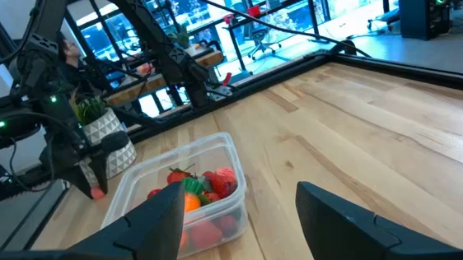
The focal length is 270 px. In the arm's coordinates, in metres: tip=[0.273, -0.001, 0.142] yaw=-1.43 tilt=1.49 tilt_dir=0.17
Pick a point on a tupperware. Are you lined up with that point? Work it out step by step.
Tupperware: pixel (217, 225)
Going straight down, the gripper lands: below the image
Gap right in the image: about -0.066 m
Gap up in the image: about 0.141 m
Image right, in the arm's axes = (cos(yaw), sin(yaw)) = (cos(-1.43), sin(-1.43)) = (0.140, -0.990)
Image up, in the arm's axes = (-sin(yaw), cos(yaw)) = (0.990, 0.140)
Move = gap right * image right + gap up * image up = -0.066 * (0.140, -0.990) + 0.141 * (0.990, 0.140) = (0.130, 0.085) m
Target = tip + move = (0.273, -0.001) + (0.130, 0.085) = (0.403, 0.084) m
Length of the move = sqrt(0.130^2 + 0.085^2) = 0.155 m
Lined up (within 0.02 m)? 0.155 >= 0.02, so no
